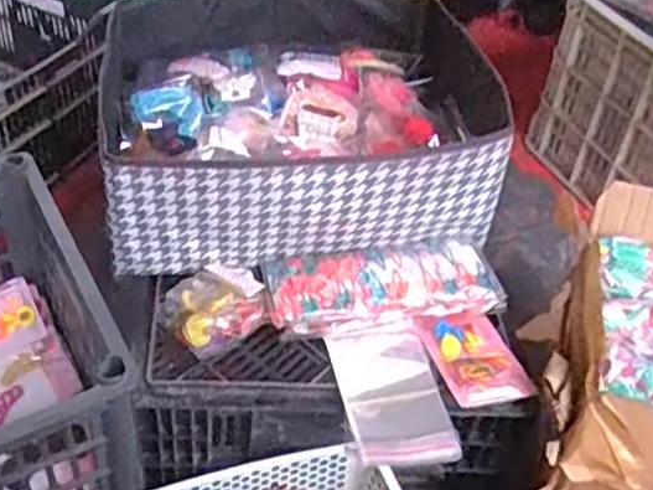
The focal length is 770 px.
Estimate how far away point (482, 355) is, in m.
0.735
